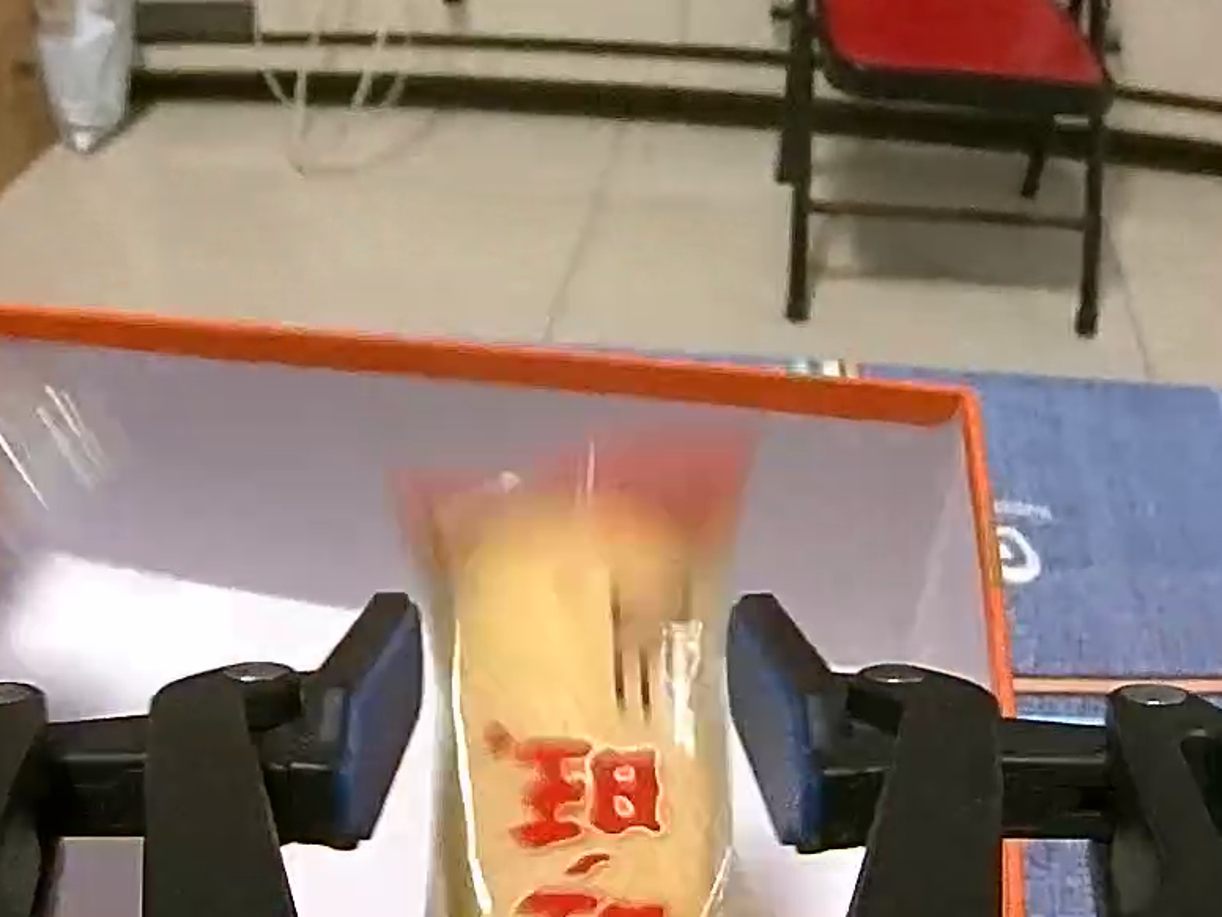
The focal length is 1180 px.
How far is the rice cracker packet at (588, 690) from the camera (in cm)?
12.7
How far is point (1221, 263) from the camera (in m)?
1.209
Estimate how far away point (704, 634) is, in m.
0.125
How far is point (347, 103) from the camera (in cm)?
153.4
